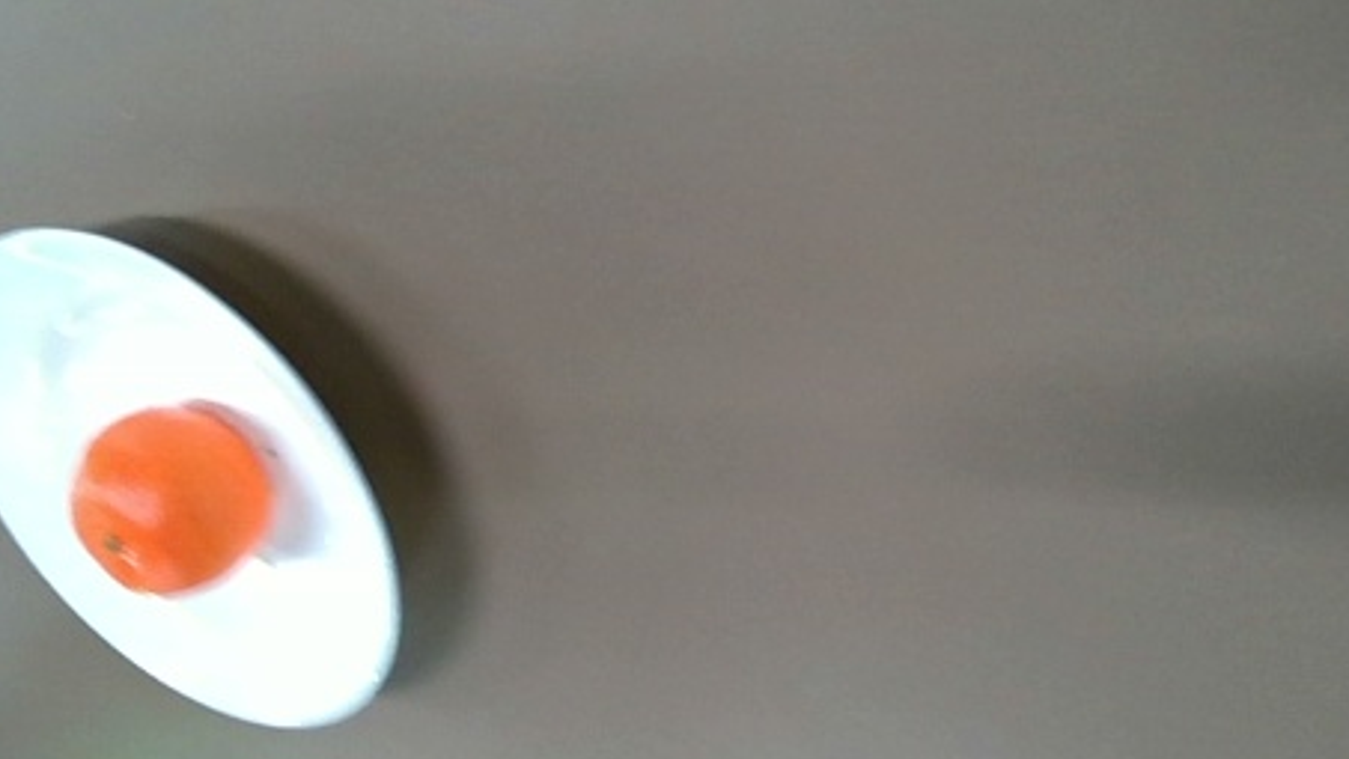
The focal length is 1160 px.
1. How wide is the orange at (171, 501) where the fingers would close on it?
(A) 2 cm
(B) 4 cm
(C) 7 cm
C
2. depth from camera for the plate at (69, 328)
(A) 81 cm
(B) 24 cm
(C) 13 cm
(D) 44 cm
D
